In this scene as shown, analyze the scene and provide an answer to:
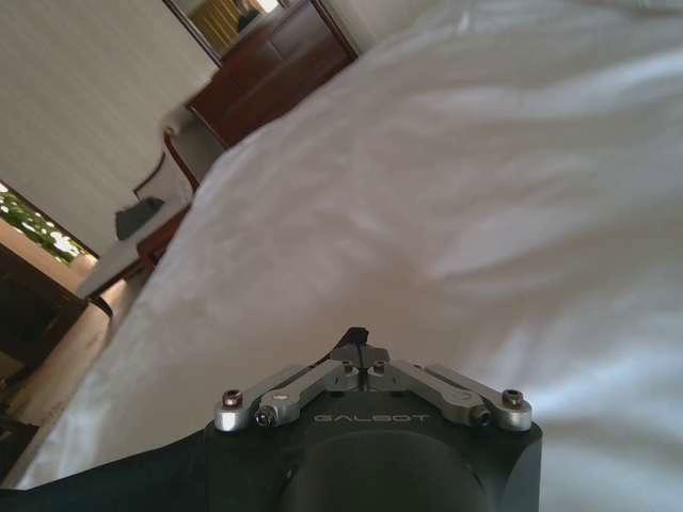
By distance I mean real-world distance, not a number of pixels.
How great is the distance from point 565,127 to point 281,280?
37.7 centimetres

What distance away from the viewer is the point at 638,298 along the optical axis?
24.5 cm

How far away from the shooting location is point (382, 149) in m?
0.645

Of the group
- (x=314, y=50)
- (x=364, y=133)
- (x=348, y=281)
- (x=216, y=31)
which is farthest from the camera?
(x=216, y=31)

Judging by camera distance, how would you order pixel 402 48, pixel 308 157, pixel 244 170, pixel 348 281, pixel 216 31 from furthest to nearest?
1. pixel 216 31
2. pixel 244 170
3. pixel 402 48
4. pixel 308 157
5. pixel 348 281

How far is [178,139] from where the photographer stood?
9.421ft

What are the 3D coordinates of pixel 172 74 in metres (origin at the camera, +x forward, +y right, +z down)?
(3.238, -1.281, -1.448)

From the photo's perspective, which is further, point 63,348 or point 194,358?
point 63,348

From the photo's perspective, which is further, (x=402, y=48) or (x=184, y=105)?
(x=184, y=105)

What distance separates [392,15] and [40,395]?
403.3 centimetres

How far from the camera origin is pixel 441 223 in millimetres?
438

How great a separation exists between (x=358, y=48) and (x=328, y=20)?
366 mm

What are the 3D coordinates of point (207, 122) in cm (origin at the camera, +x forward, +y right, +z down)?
(297.8, -92.2, -98.3)

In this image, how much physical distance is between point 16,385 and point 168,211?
8.627 feet

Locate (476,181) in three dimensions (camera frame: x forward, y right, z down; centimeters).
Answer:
(44.7, 15.0, -8.3)

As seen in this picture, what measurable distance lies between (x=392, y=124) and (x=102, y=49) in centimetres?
338.7

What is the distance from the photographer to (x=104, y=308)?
371.9cm

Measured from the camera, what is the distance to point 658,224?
0.280 m

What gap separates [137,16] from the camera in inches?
118.63

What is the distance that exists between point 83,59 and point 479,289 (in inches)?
151.53

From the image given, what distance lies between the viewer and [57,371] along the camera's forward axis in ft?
11.680

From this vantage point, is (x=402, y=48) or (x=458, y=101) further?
(x=402, y=48)

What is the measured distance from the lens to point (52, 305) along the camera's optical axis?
4453 mm
